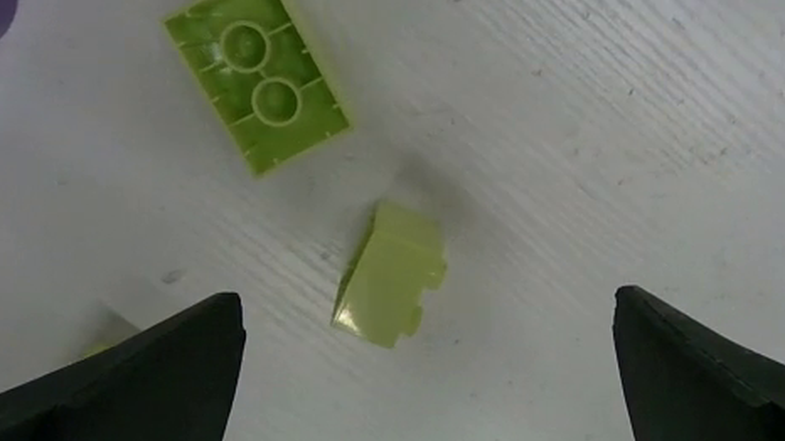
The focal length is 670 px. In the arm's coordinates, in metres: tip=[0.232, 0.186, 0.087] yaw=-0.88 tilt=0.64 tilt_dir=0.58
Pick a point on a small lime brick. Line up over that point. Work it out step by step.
Small lime brick: at (389, 271)
Where the gripper would land: (422, 255)
Error right in the image ~ -0.009 m
Error up in the image ~ -0.004 m
Image right, in the arm's axes = (cos(yaw), sin(yaw)) = (cos(-0.88), sin(-0.88)) = (0.637, -0.771)
Image up, in the arm's axes = (-sin(yaw), cos(yaw)) = (0.771, 0.637)
Move = error right * image right + error up * image up = -0.009 * (0.637, -0.771) + (-0.004) * (0.771, 0.637) = (-0.009, 0.004) m
New position = tip + move = (0.232, 0.186) + (-0.009, 0.004) = (0.223, 0.190) m
Length of the move = sqrt((-0.009)**2 + 0.004**2) = 0.010 m
Lined up before moving (within 0.02 m)? 0.010 < 0.02, so yes
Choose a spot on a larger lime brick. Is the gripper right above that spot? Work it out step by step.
Larger lime brick: at (258, 91)
Where the gripper would land: (422, 255)
Error right in the image ~ -0.042 m
Error up in the image ~ 0.045 m
Image right, in the arm's axes = (cos(yaw), sin(yaw)) = (cos(-0.88), sin(-0.88)) = (0.637, -0.771)
Image up, in the arm's axes = (-sin(yaw), cos(yaw)) = (0.771, 0.637)
Move = error right * image right + error up * image up = -0.042 * (0.637, -0.771) + 0.045 * (0.771, 0.637) = (0.008, 0.061) m
New position = tip + move = (0.232, 0.186) + (0.008, 0.061) = (0.240, 0.247) m
Length of the move = sqrt(0.008**2 + 0.061**2) = 0.062 m
Lined up (within 0.02 m)? 0.062 >= 0.02, so no
